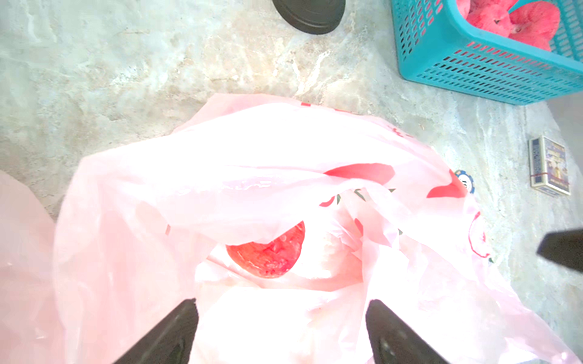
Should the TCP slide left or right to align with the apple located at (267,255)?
Left.
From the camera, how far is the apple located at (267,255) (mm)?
164 millimetres.
